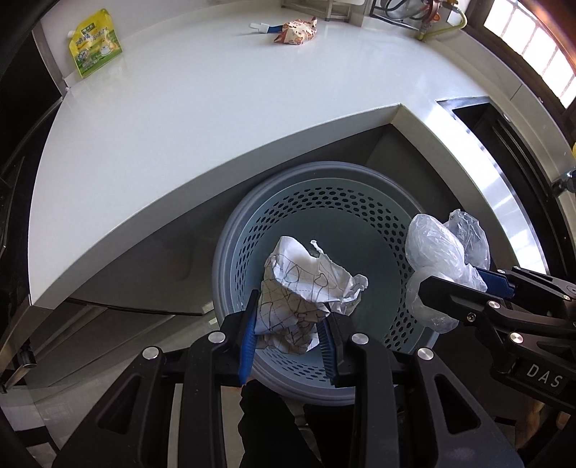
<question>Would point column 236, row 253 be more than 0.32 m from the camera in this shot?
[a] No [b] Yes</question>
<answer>[a] No</answer>
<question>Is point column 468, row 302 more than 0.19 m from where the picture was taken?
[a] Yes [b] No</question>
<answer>[b] No</answer>
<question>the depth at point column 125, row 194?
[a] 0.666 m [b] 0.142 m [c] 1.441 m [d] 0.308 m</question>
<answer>[b] 0.142 m</answer>
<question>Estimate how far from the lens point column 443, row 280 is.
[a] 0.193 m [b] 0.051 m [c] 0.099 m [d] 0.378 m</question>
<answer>[c] 0.099 m</answer>
